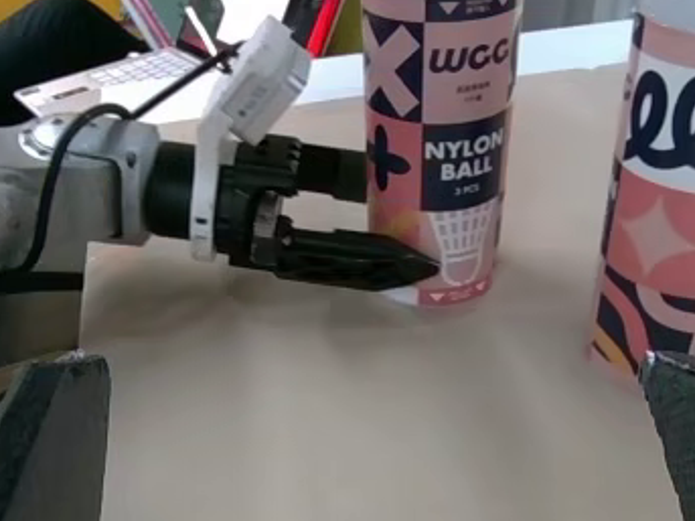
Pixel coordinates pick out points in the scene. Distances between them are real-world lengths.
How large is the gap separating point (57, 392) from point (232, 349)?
0.287m

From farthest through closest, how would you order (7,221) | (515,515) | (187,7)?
1. (187,7)
2. (7,221)
3. (515,515)

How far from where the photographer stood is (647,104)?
28.1cm

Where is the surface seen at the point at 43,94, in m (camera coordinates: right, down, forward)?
(-0.316, -0.172, 0.810)

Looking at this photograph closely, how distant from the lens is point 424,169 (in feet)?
1.146

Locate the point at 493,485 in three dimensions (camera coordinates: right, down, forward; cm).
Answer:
(5.3, 8.2, 28.6)

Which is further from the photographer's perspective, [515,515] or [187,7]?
[187,7]

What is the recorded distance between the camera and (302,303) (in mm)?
390

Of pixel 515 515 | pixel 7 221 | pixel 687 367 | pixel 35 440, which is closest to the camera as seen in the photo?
pixel 35 440

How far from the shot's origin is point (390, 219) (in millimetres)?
374

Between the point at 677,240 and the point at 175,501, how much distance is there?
0.206m

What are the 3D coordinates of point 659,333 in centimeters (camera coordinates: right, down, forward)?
(12.0, 2.9, 31.0)

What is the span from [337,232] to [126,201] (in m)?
0.105

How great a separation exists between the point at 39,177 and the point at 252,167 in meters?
0.101

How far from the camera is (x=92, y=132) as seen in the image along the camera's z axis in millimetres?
380

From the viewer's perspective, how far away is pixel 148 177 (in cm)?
38.5

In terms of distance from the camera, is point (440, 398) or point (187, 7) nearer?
point (440, 398)

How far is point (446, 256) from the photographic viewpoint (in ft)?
1.226

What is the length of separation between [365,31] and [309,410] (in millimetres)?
160

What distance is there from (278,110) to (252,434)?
0.146 m

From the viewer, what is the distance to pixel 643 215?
0.296m

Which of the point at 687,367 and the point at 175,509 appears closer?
the point at 687,367

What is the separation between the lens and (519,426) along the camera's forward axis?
310mm
